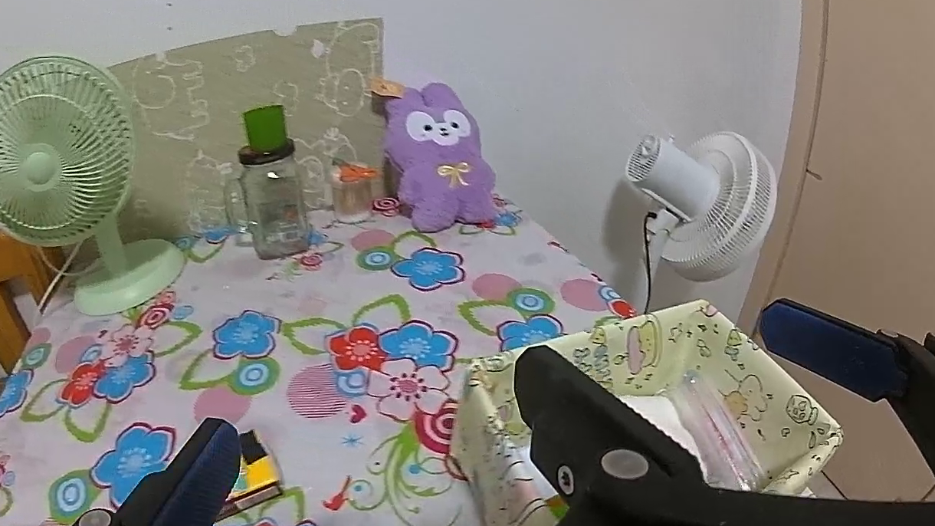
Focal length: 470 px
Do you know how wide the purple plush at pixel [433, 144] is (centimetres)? 11.8 centimetres
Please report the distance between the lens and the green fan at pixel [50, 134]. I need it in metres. 0.338 metres
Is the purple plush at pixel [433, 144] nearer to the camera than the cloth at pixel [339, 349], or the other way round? the cloth
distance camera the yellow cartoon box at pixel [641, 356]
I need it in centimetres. 30.1 centimetres
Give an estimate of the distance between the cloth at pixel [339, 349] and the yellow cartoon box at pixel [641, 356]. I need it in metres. 0.265 metres
